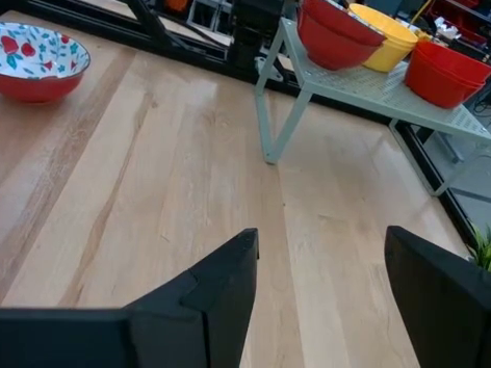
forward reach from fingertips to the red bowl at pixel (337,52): 13.6 inches.
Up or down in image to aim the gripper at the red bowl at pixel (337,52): Up.
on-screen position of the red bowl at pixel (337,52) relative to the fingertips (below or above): Above.
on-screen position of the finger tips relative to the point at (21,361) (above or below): Above.
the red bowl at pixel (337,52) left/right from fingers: 2.0 inches to the right.
